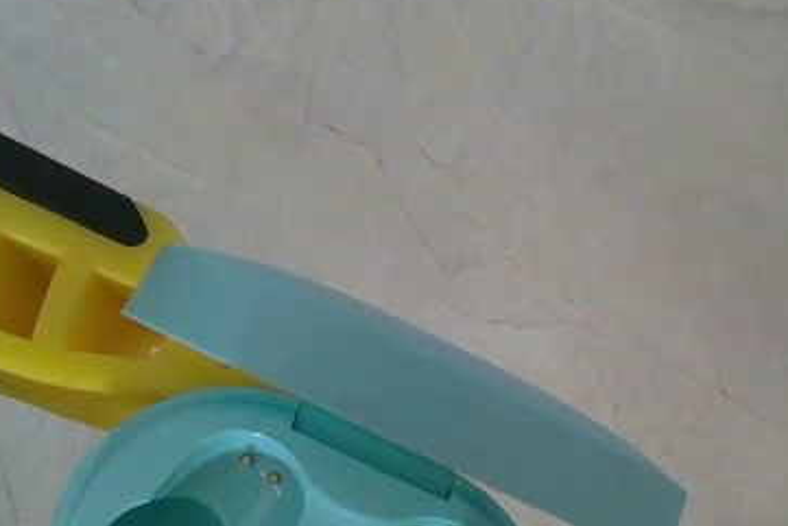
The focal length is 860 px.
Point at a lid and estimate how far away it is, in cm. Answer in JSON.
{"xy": [265, 319], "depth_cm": 7.3}
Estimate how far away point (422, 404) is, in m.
0.071
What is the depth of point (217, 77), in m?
0.364
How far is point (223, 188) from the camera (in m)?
0.353
